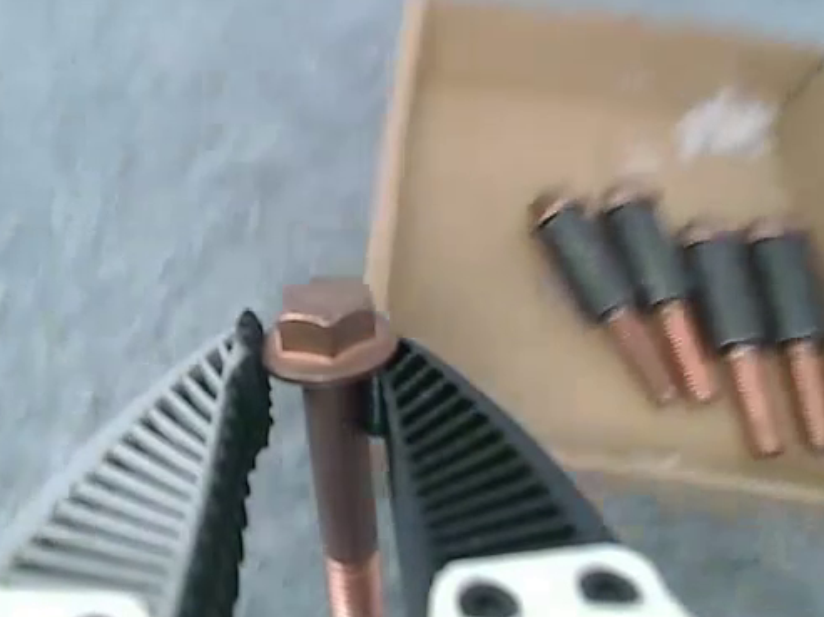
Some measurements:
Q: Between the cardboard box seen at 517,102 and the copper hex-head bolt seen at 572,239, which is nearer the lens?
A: the copper hex-head bolt
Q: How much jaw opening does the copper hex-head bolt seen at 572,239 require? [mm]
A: 16 mm
